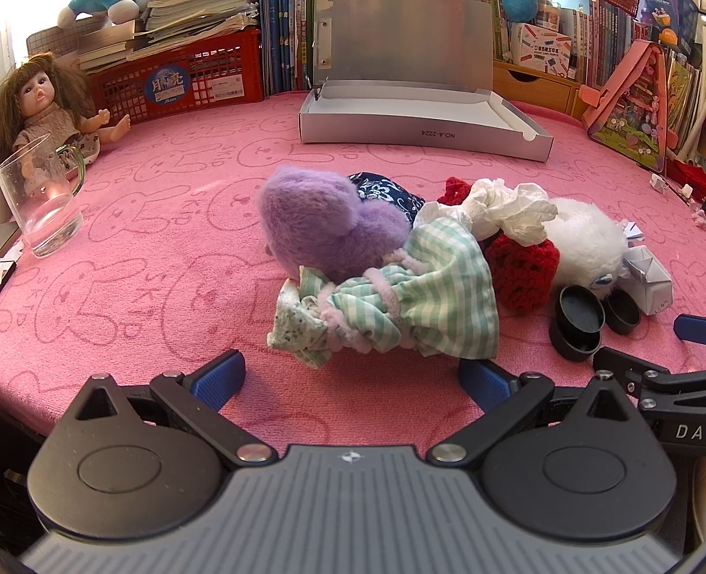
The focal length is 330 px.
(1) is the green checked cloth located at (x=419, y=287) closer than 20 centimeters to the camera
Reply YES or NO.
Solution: YES
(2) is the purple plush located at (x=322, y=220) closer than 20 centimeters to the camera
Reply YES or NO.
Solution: YES
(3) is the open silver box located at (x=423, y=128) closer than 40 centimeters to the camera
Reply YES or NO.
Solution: YES
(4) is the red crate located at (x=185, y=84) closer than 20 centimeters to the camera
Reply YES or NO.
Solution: NO
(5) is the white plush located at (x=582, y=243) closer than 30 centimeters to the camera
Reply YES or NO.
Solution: YES
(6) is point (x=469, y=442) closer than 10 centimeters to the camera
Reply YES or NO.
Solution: YES
